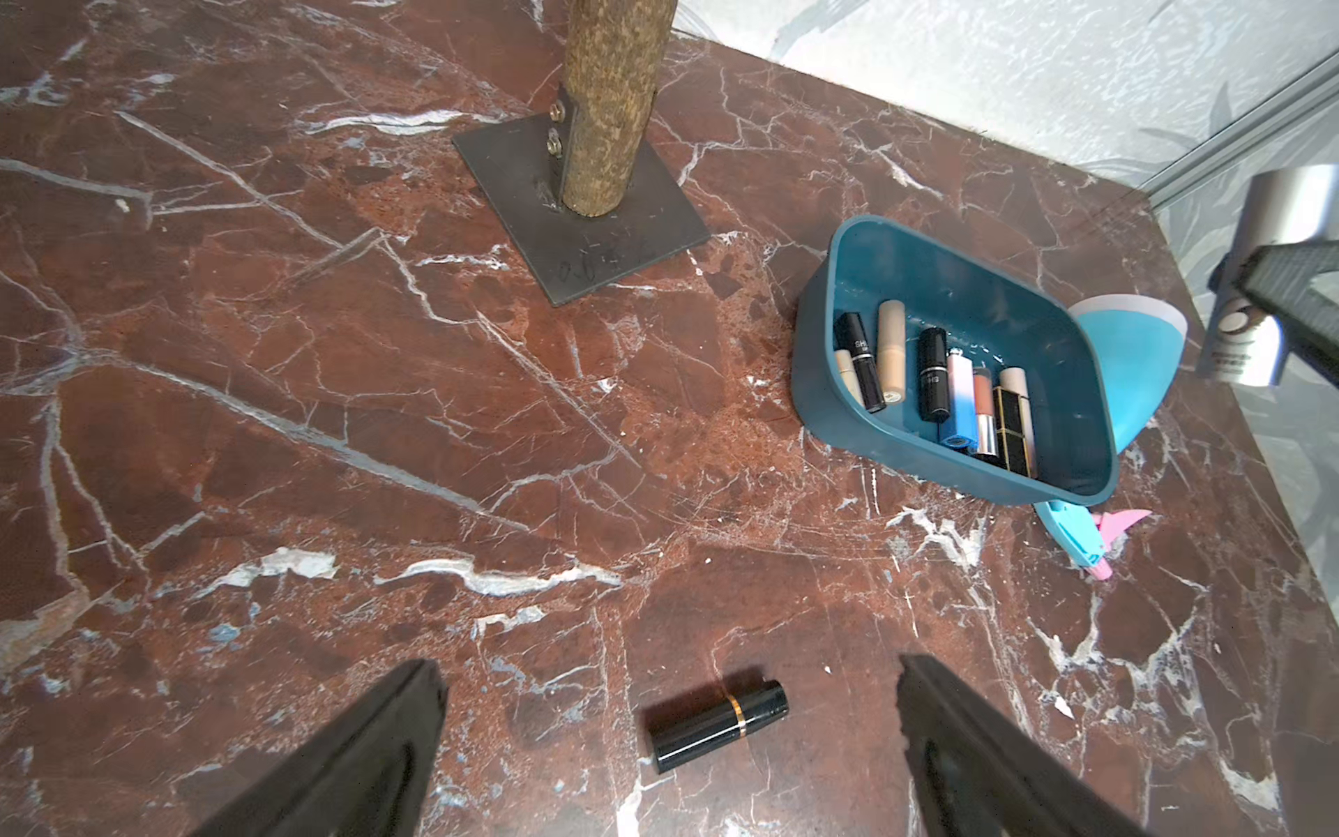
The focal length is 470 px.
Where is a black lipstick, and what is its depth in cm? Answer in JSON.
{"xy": [720, 724], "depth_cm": 24.6}
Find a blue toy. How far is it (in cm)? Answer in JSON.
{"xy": [1130, 363], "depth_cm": 37.5}
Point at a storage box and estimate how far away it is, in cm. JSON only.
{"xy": [818, 376], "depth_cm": 30.3}
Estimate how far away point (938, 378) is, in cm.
37.5
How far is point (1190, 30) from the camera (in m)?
0.51
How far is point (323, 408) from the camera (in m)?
0.26
